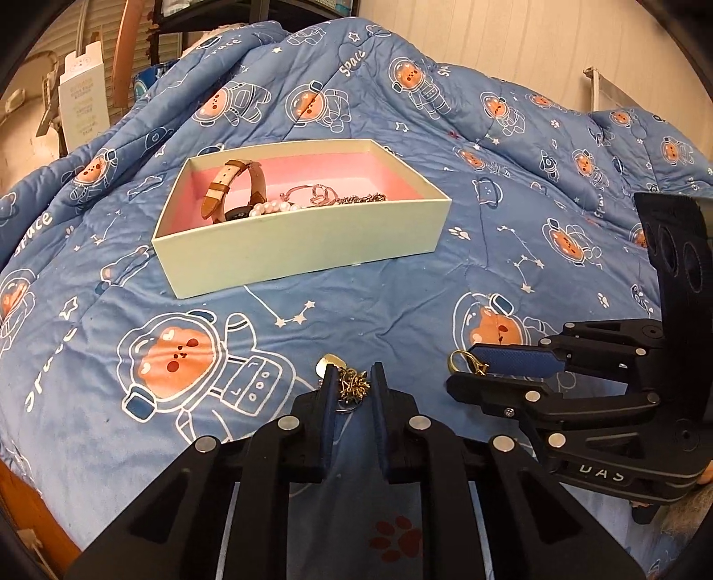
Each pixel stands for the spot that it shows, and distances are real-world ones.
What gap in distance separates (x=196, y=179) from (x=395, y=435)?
0.280 metres

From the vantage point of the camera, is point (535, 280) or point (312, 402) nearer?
point (312, 402)

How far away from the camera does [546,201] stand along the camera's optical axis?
0.310 meters

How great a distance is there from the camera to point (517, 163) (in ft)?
1.392

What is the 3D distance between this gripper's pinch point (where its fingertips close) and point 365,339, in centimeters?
2.3

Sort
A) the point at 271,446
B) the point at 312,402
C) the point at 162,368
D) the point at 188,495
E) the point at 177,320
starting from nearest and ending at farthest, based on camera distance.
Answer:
the point at 188,495 < the point at 271,446 < the point at 312,402 < the point at 162,368 < the point at 177,320

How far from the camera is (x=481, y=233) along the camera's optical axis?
25.1 cm

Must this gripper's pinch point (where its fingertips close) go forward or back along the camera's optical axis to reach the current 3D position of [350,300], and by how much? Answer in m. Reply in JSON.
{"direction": "forward", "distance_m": 0.035}

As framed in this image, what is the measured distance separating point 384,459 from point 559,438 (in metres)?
0.066

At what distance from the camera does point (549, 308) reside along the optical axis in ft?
0.626

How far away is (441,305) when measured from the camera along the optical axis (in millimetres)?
175

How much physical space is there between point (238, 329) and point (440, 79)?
563mm

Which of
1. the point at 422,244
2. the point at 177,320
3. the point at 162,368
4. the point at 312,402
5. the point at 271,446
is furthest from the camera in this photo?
the point at 422,244

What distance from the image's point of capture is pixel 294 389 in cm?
12.2

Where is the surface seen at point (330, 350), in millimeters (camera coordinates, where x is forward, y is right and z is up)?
(140, -13, -26)

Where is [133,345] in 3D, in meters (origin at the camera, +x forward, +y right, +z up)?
(0.117, -0.128, -0.026)

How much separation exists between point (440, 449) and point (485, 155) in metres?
0.536

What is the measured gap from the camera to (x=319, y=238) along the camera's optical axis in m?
0.163

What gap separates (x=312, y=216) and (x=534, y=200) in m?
0.330

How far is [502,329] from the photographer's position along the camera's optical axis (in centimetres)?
17.2

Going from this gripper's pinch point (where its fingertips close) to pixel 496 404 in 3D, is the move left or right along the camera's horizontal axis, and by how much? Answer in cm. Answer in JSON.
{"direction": "right", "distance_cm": 6.5}

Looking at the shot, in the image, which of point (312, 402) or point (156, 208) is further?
point (156, 208)

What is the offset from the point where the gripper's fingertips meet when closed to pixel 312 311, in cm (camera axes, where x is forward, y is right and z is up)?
(2.5, -2.5, 2.9)

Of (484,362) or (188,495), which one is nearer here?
(188,495)

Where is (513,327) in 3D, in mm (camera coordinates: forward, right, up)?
(174, 114, -20)

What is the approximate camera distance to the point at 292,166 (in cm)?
25.8

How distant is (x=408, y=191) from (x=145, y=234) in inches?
9.63
